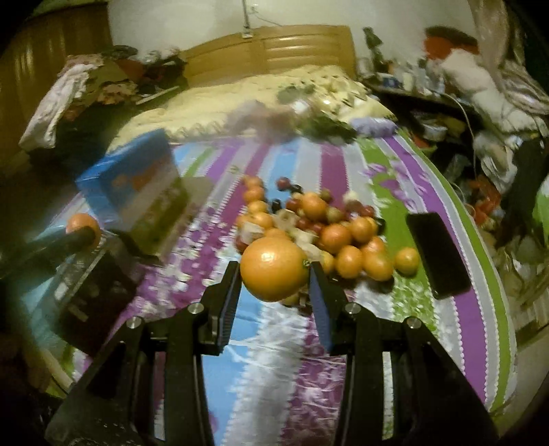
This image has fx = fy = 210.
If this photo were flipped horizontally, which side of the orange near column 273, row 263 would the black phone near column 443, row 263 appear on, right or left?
left
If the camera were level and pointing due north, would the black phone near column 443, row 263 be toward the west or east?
east
